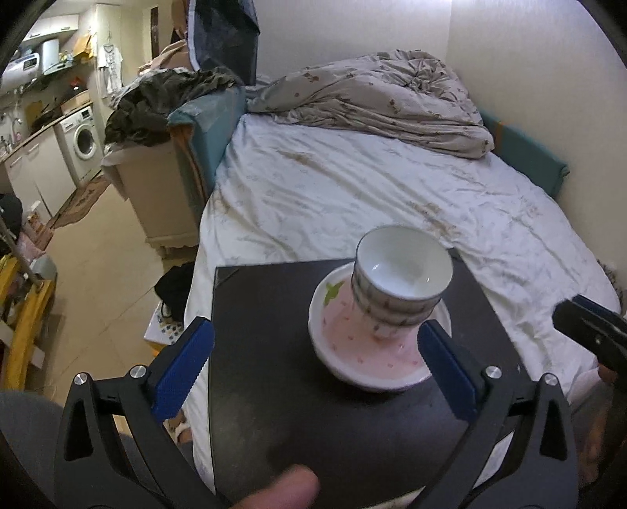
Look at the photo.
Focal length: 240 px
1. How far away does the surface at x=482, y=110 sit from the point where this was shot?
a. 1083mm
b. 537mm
a.
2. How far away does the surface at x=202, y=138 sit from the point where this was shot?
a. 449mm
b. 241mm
a.
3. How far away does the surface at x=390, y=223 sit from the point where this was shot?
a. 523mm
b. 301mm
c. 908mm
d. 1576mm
a.
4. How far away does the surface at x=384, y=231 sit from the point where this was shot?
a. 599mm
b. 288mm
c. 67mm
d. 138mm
b.
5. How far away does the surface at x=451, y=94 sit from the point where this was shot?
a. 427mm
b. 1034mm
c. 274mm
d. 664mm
b.
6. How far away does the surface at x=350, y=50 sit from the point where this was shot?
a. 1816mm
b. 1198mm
b.
